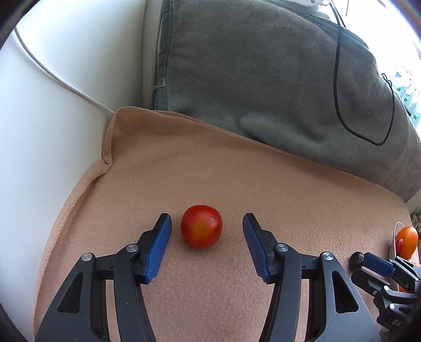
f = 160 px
what depth is the red cherry tomato located at (202, 227) at
[centimeters] Reply in plain English.
Answer: The camera's distance to the red cherry tomato located at (202, 227) comes out to 10.2 centimeters.
The red cherry tomato located at (202, 227) width? [centimeters] Reply in plain English.
Answer: In reality, the red cherry tomato located at (202, 227) is 2.9 centimeters wide.
Please compute the straight-line distance between the grey cushion located at (263, 73) and the tan cloth located at (237, 168). [centimeters] Reply in plain English.
Answer: The straight-line distance between the grey cushion located at (263, 73) and the tan cloth located at (237, 168) is 11.2 centimeters.
Give the depth of the tan cloth located at (237, 168) relative to the camera. [centimeters] Reply in plain English.
Answer: The z-distance from the camera to the tan cloth located at (237, 168) is 17.5 centimeters.
Give the depth of the grey cushion located at (263, 73) relative to the camera. [centimeters] Reply in plain English.
Answer: The grey cushion located at (263, 73) appears at a camera distance of 14.5 centimeters.
